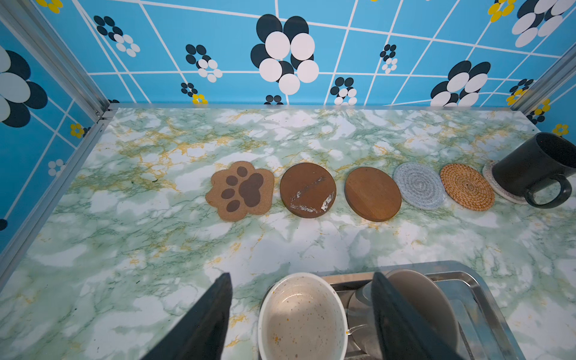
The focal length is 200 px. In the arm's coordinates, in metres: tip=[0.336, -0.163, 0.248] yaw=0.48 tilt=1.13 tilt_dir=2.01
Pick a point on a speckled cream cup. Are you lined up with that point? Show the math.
Speckled cream cup: pixel (302, 324)
Going straight down, the gripper lands at: (284, 317)
Gap right in the image ≈ 0.026 m
Gap up in the image ≈ -0.007 m
Image right, in the arm's axes = (cos(yaw), sin(yaw)) = (cos(0.48), sin(0.48)) = (0.887, 0.462)
Image up, in the arm's axes = (-sin(yaw), cos(yaw)) = (-0.462, 0.887)
Move = gap right × image right + gap up × image up = 0.026 × (0.887, 0.462) + (-0.007) × (-0.462, 0.887) = (0.026, 0.006) m
Target = tip + move = (0.336, -0.163) + (0.026, 0.006) = (0.362, -0.157) m
Length of the move = √(0.026² + 0.006²) = 0.027 m
Lined up (within 0.02 m)? 0.027 ≥ 0.02, so no
